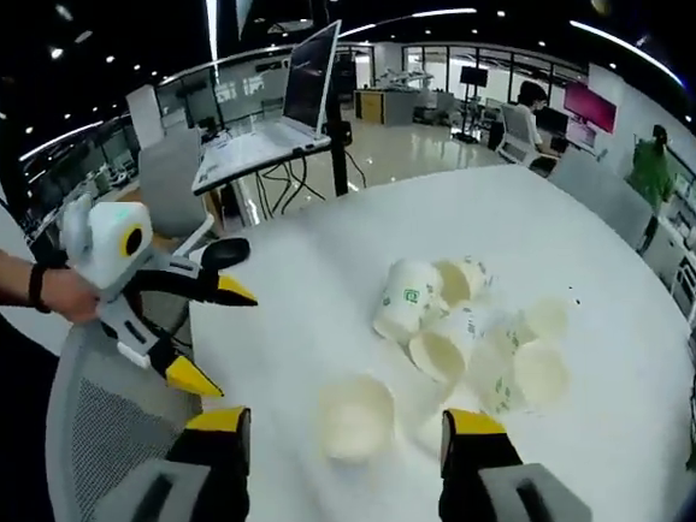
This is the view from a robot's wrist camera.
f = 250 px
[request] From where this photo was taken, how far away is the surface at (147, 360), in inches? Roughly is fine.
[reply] I'd estimate 5 in.
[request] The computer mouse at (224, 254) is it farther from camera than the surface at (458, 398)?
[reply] Yes.
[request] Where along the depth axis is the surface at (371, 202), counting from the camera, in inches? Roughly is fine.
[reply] Around 22 in.
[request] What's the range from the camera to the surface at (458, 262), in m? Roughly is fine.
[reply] The camera is 0.30 m from the surface at (458, 262).
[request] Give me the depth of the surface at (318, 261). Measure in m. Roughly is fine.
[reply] About 0.42 m from the camera.
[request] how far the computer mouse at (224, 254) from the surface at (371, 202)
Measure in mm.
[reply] It's about 326 mm.
